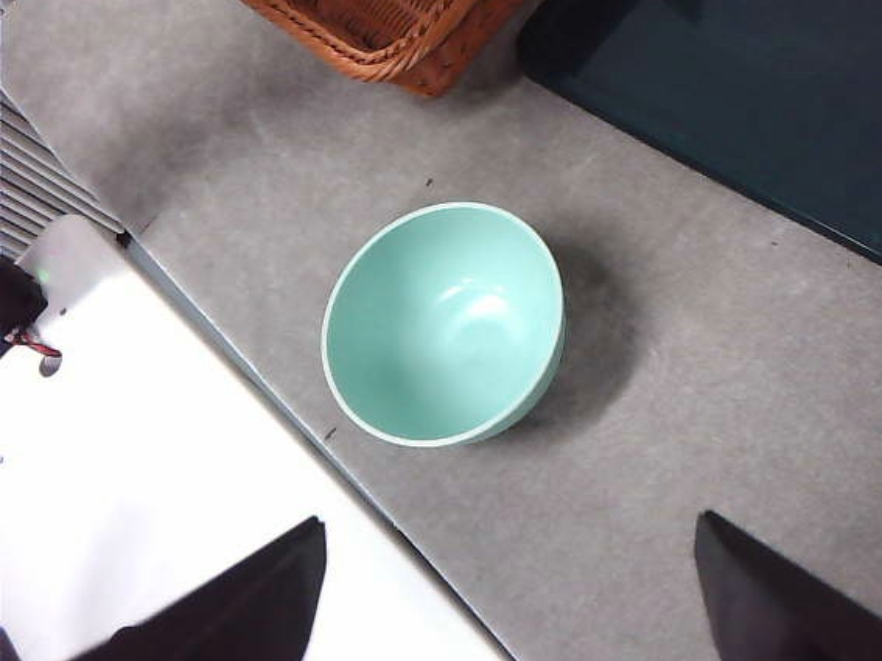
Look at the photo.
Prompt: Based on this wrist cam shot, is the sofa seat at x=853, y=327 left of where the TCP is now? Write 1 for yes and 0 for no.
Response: I don't see the sofa seat anywhere in the frame.

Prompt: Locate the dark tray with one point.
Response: x=778, y=106

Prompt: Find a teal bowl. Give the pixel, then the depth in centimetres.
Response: x=444, y=324, 37.8 cm

